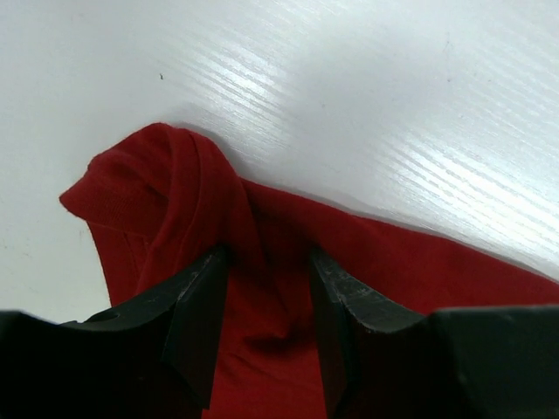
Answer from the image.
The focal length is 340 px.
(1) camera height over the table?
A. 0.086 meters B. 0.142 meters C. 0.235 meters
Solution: B
